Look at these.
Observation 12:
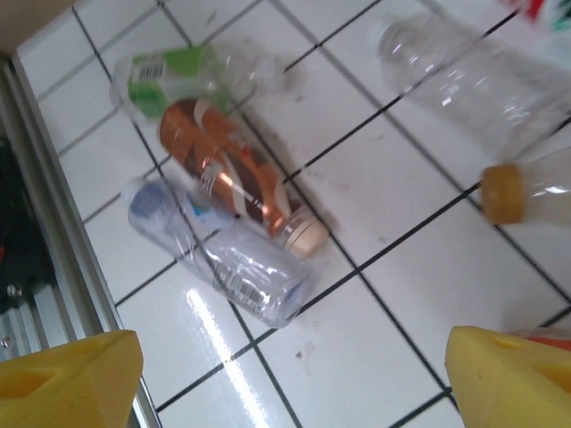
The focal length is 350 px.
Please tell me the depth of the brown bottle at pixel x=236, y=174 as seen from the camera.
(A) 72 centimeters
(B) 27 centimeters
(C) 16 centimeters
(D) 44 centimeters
(B)
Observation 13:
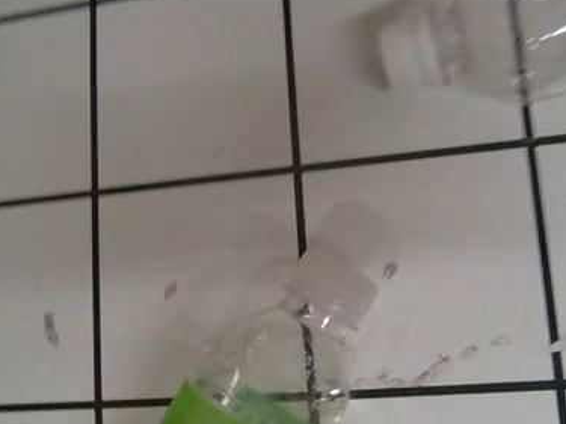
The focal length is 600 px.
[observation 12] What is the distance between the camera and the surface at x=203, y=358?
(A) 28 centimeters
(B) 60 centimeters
(A)
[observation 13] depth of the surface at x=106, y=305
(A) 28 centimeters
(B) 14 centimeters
(A)
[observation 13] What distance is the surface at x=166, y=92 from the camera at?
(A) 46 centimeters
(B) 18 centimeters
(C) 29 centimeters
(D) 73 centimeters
(C)
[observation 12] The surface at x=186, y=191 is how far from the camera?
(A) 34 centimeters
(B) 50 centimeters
(A)
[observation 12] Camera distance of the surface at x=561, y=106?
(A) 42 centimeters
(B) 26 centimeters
(B)
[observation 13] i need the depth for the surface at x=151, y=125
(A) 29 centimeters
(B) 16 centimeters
(A)
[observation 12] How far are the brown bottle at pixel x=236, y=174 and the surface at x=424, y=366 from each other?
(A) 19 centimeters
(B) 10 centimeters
(A)
